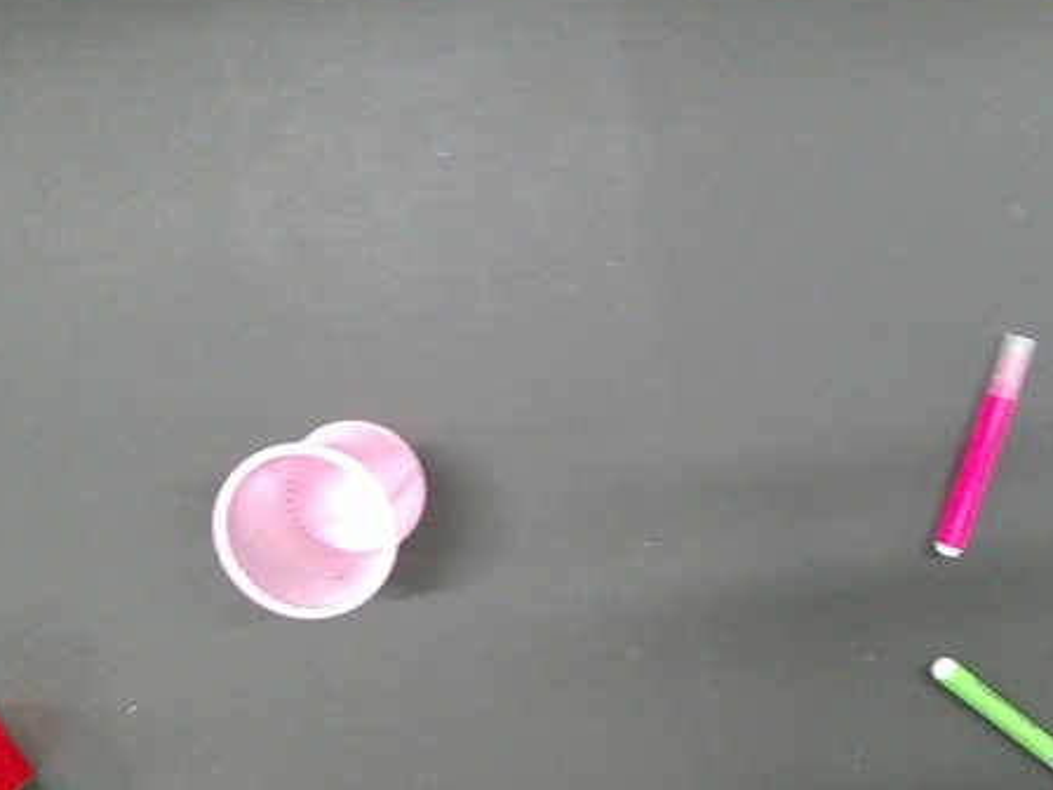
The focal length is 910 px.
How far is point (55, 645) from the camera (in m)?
0.57
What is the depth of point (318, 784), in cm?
59.5
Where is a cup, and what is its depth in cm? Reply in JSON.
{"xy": [313, 516], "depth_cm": 54.2}
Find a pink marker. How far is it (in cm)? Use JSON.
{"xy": [993, 422], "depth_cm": 52.3}
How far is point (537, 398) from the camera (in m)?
0.53
